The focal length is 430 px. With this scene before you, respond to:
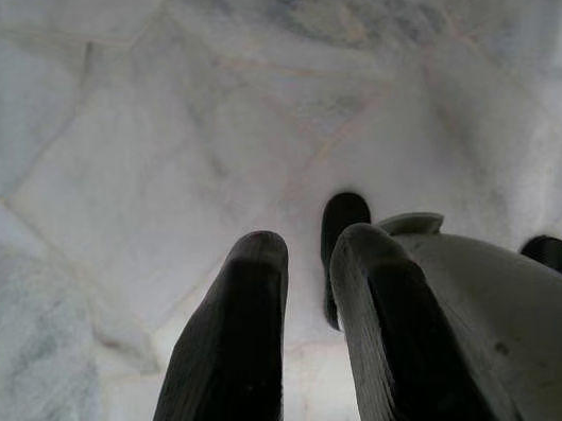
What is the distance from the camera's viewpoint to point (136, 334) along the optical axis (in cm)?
67.5

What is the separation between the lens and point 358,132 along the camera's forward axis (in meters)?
0.635

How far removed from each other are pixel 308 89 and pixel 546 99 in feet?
1.127

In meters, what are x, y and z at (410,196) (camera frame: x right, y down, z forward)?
(0.191, -0.020, 0.636)

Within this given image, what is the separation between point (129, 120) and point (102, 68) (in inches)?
3.49

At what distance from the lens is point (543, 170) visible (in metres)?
0.625

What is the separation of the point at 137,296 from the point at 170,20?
0.424m

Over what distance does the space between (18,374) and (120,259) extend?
0.264 metres

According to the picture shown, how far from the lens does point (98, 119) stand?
25.96 inches

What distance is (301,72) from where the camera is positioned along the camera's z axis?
63.7 centimetres

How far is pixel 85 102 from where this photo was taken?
659 mm

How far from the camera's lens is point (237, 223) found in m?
0.653

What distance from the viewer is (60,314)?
68.3 centimetres

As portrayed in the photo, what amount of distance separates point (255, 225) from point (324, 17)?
322mm

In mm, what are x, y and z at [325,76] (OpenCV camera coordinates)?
(65, -196, 635)

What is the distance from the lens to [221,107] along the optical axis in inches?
25.44

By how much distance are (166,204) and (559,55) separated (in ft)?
2.014

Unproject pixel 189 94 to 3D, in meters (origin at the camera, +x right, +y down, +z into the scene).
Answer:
(-0.137, -0.174, 0.648)
